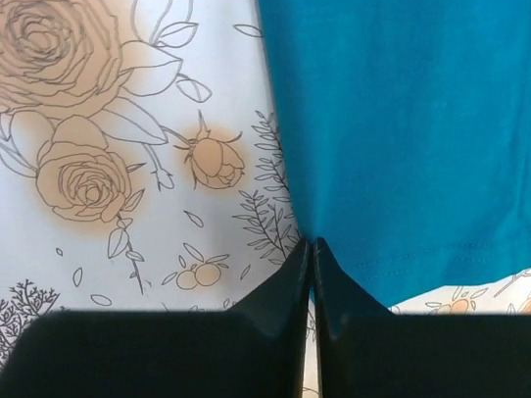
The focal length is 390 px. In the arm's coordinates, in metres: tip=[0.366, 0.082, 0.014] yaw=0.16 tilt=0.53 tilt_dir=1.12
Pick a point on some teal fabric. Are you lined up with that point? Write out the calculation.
Teal fabric: pixel (452, 87)
Going straight down, the gripper lands at: (308, 241)
Offset right in the picture ≈ 0.054 m
Offset up in the picture ≈ 0.056 m
Picture right, in the arm's axes = (cos(yaw), sin(yaw)) = (cos(0.16), sin(0.16)) = (0.987, 0.159)
Picture up, in the arm's axes = (-sin(yaw), cos(yaw)) = (-0.159, 0.987)
Move = offset right * picture right + offset up * picture up = 0.054 * (0.987, 0.159) + 0.056 * (-0.159, 0.987) = (0.044, 0.064) m
New position = tip + move = (0.366, 0.082) + (0.044, 0.064) = (0.410, 0.146) m
Distance to move = sqrt(0.044^2 + 0.064^2) = 0.078 m
Lined up (within 0.02 m)? 0.078 >= 0.02, so no
